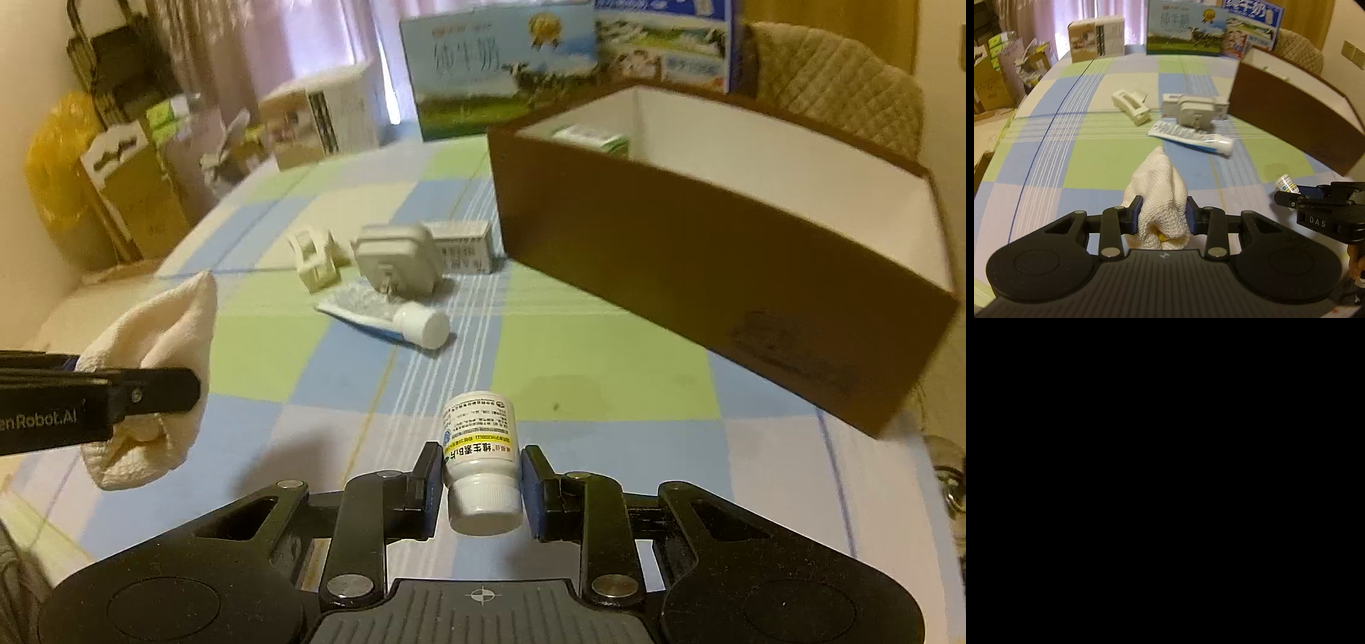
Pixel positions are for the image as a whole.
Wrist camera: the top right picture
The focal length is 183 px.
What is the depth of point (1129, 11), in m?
1.095
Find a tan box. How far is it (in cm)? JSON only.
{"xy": [1095, 38], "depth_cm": 45.4}
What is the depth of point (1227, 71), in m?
0.513
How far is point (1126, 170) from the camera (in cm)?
25.4
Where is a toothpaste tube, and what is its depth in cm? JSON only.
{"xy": [1191, 138], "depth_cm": 28.6}
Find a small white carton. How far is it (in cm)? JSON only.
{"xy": [1169, 105], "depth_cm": 32.1}
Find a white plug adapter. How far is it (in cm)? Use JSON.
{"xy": [1195, 112], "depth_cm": 28.5}
